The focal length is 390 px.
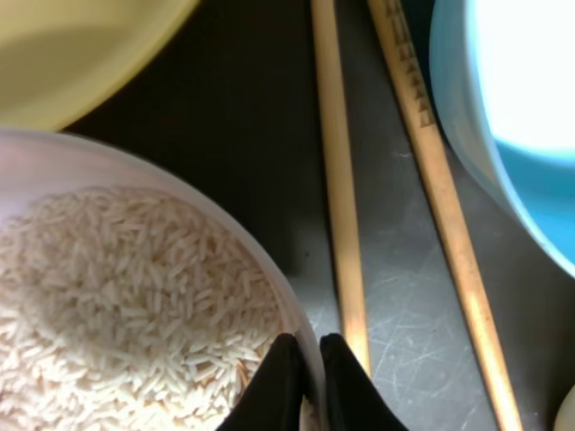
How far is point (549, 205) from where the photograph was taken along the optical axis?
4.07 inches

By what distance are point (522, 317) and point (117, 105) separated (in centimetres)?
13.7

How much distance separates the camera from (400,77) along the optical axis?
4.01 inches

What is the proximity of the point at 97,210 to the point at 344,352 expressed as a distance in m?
0.076

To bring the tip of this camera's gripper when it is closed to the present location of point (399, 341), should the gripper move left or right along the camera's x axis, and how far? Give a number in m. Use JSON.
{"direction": "right", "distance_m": 0.033}

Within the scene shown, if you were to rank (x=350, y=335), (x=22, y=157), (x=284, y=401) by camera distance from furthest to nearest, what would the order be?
(x=350, y=335) → (x=22, y=157) → (x=284, y=401)

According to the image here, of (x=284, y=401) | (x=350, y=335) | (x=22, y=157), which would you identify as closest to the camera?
(x=284, y=401)

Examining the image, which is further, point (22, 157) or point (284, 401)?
point (22, 157)

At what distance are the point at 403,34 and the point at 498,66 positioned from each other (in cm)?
2.8

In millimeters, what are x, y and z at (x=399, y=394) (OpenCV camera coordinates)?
(37, 59, 127)

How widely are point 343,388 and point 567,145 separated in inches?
3.85

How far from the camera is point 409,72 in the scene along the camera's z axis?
0.102 metres

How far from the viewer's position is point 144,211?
107 mm

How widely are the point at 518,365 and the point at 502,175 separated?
3.86 inches

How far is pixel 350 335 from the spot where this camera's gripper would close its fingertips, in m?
0.028

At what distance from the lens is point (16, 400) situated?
0.113 meters

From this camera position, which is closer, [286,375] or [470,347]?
[286,375]

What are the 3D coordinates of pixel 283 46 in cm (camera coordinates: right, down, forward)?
(-0.1, -4.5, 10.2)

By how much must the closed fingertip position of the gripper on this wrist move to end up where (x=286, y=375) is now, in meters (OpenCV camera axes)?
(-0.003, -0.004, -0.023)

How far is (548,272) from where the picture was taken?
11.9 cm

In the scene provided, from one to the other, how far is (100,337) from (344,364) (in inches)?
2.94

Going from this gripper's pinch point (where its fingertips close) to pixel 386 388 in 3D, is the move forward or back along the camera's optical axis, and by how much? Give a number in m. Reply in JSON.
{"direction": "forward", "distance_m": 0.031}

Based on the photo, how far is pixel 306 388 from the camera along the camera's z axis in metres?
0.073

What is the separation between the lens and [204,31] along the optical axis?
3.98 inches

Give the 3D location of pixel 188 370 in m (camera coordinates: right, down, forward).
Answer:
(-0.028, 0.043, 0.110)

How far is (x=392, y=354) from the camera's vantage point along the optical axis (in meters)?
0.123

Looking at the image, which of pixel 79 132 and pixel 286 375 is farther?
pixel 79 132
